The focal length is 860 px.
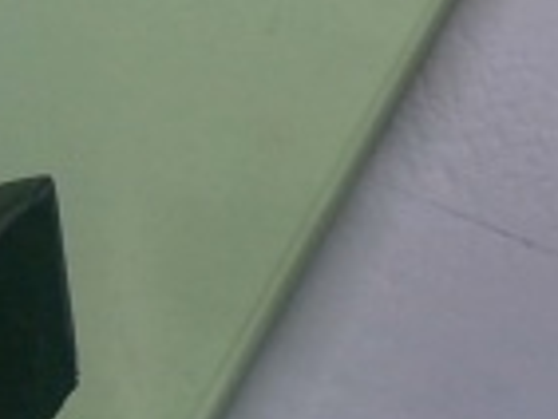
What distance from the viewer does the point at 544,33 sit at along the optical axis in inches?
8.18

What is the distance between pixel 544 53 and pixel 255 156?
7.6cm

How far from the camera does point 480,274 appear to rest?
0.609 ft

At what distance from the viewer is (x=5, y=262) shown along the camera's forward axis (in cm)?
8.3

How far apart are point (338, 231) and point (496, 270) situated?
0.038 m

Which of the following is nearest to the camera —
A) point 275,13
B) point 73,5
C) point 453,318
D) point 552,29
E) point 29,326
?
point 29,326

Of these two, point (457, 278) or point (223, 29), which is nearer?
point (457, 278)

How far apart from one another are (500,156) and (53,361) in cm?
13.2

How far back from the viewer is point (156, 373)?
7.72 inches

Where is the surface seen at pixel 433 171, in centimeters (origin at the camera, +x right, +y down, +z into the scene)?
(3.7, -0.9, 20.0)

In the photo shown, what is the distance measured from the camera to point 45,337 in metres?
0.090

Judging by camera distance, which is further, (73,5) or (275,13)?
(73,5)

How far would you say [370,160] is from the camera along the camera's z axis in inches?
8.11

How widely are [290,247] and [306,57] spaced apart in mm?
56

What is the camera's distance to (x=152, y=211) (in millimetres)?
216

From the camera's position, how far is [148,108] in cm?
23.1

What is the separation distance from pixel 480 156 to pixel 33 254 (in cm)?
13.3

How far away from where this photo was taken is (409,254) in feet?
0.632

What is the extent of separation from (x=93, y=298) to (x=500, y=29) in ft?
0.390

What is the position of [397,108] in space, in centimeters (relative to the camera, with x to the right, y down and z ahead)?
(3.0, -2.5, 21.0)

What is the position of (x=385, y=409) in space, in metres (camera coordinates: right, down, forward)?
(0.023, 0.041, 0.180)

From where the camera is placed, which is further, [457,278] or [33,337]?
[457,278]

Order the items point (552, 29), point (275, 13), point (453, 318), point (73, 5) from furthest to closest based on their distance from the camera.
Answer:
point (73, 5)
point (275, 13)
point (552, 29)
point (453, 318)
